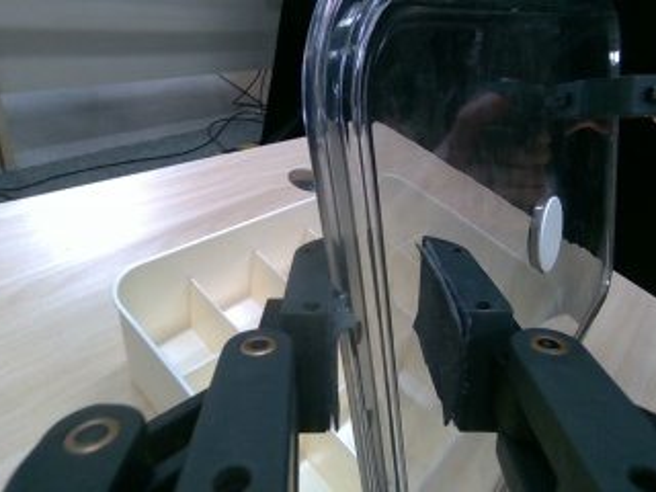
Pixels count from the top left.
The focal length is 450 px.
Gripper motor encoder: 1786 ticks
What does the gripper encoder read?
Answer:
The gripper motor encoder reads 1786 ticks.
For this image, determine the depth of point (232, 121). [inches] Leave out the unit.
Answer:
80.2
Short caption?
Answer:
Gripper holding a clear lid
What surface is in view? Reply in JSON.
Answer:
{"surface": "light wood-grain tabletop"}
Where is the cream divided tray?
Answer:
The cream divided tray is on the table, behind the gripper's jaws.
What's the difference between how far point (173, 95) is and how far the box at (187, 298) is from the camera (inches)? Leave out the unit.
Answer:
58.5
